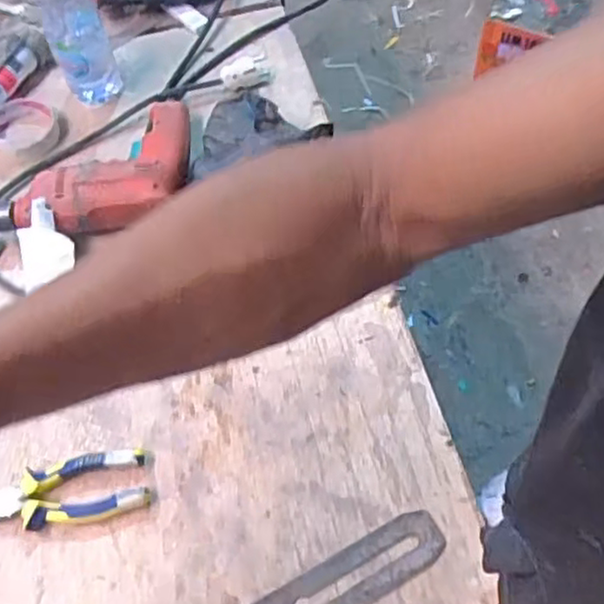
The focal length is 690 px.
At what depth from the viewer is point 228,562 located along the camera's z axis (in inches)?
23.17

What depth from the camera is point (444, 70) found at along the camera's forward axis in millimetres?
1998

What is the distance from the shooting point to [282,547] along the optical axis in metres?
0.592

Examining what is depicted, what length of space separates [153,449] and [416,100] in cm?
151.8

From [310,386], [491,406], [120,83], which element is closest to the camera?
[310,386]

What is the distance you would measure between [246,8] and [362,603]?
72.5cm

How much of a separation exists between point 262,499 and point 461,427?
3.138 feet

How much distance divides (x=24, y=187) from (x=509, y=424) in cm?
111.6

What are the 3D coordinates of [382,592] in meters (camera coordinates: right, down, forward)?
(0.065, 0.232, 0.573)

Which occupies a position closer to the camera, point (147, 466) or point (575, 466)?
point (575, 466)

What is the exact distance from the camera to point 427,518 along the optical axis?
1.954ft

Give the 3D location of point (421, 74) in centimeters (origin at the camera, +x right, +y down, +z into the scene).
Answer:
(35.1, -66.7, 198.7)

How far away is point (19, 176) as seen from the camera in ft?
2.553

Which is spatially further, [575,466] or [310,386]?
[310,386]

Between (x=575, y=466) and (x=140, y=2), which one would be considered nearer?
(x=575, y=466)

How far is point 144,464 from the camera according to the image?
61.8 centimetres

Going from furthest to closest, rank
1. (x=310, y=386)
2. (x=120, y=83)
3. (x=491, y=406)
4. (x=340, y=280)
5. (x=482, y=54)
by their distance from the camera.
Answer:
(x=482, y=54) → (x=491, y=406) → (x=120, y=83) → (x=310, y=386) → (x=340, y=280)

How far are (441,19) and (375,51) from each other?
245 mm

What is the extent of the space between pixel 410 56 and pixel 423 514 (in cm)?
166.1

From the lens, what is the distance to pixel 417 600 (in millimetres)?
572

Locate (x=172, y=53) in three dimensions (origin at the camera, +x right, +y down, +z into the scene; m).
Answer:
(-0.167, -0.321, 0.869)

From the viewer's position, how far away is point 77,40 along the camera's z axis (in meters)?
0.771

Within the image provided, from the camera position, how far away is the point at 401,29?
199.1cm
